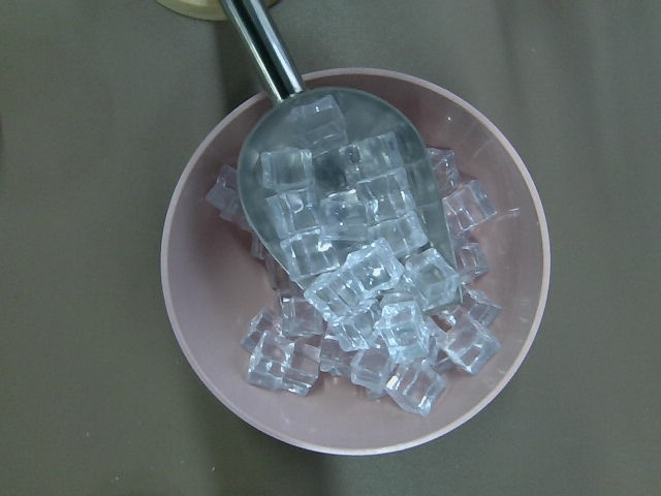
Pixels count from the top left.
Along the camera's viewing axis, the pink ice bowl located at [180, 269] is 10.3in out.
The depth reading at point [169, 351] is 13.8in.
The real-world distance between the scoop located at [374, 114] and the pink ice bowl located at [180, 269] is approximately 5.2in.
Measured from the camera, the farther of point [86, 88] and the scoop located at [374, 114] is point [86, 88].
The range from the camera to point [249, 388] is 10.8in.
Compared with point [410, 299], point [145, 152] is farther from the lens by 3.6in.
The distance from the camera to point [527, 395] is 13.5in.
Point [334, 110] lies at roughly 9.7in from the camera.
